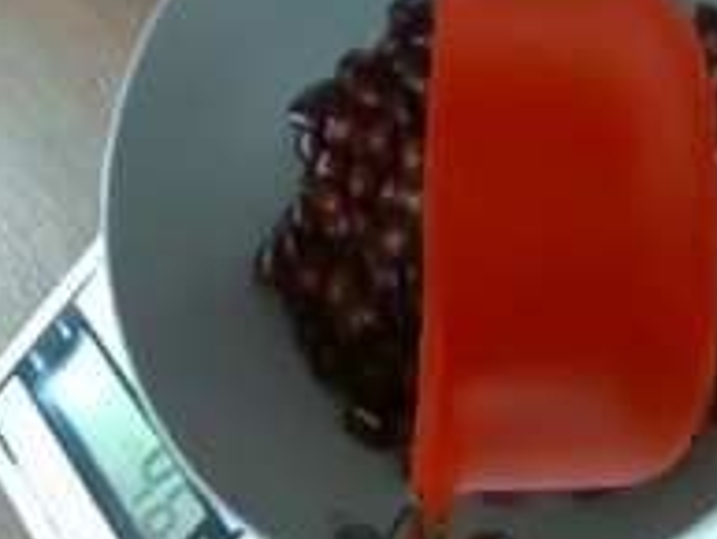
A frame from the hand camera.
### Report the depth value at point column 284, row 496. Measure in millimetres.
approx. 186 millimetres

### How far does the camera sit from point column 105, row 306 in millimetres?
approx. 275 millimetres

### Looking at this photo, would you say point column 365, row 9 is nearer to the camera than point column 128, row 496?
yes

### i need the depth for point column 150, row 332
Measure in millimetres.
approx. 195 millimetres

